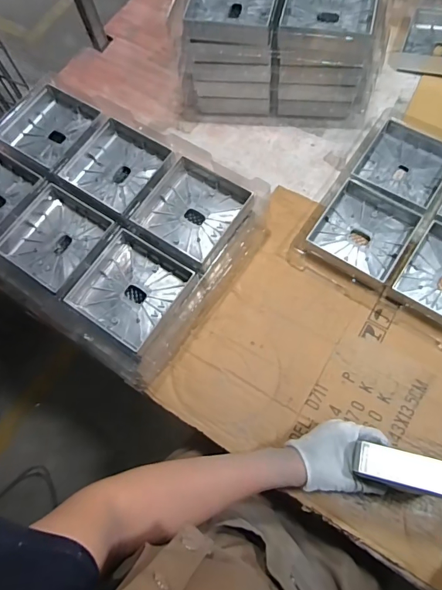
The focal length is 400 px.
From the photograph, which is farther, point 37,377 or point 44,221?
point 37,377

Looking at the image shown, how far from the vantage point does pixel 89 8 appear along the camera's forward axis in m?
0.83

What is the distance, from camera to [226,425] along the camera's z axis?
599 millimetres

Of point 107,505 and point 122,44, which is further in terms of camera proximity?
point 122,44

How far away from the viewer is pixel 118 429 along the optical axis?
54.41 inches

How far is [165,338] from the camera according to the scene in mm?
566

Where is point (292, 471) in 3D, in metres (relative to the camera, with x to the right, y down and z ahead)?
(0.082, 0.203, 0.464)

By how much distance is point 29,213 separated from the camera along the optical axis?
636mm

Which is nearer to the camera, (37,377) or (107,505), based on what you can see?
(107,505)

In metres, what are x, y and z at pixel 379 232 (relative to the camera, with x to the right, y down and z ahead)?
(0.261, -0.102, 0.668)

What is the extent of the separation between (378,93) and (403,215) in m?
0.29

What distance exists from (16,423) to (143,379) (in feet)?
3.54

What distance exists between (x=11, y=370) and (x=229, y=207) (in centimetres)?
110.1

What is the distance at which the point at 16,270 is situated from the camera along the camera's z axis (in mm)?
609

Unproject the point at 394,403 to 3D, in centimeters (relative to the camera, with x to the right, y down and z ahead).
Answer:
(25.1, 15.8, 58.5)

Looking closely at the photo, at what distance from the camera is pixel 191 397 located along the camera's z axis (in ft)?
2.01

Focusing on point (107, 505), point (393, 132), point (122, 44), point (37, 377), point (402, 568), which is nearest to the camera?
point (107, 505)

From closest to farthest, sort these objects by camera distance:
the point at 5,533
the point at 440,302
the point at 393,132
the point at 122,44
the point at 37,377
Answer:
the point at 5,533
the point at 440,302
the point at 393,132
the point at 122,44
the point at 37,377

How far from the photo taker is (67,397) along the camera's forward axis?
135.0cm

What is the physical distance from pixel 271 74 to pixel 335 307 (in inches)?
16.18

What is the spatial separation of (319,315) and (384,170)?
0.974 feet

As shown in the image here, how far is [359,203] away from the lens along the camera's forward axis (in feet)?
2.26

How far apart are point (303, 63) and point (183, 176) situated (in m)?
0.27
